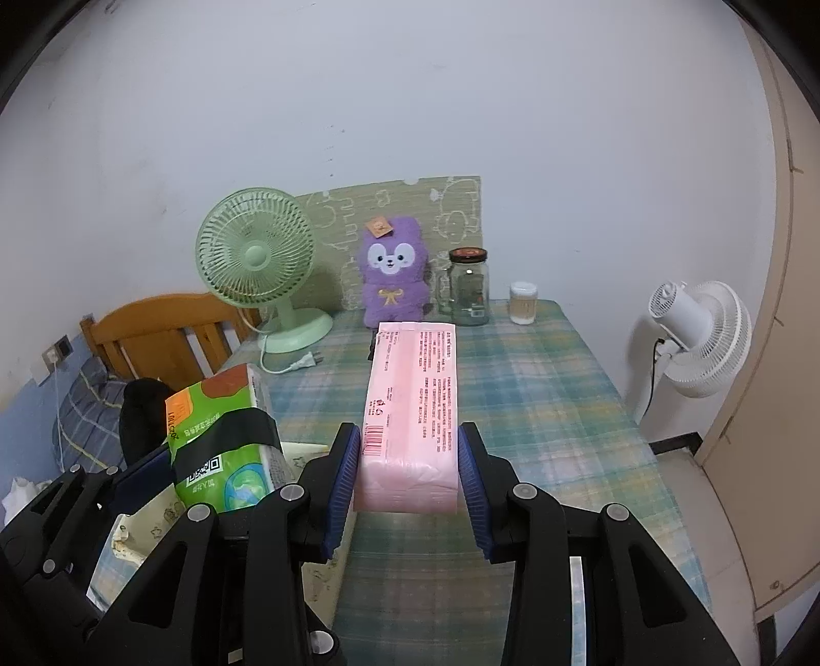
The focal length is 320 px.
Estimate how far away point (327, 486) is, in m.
0.08
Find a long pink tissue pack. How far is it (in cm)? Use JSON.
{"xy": [408, 463], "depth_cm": 11.2}
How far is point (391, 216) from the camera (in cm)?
61.2
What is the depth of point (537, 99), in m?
0.44
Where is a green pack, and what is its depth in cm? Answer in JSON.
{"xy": [234, 479], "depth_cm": 9.6}
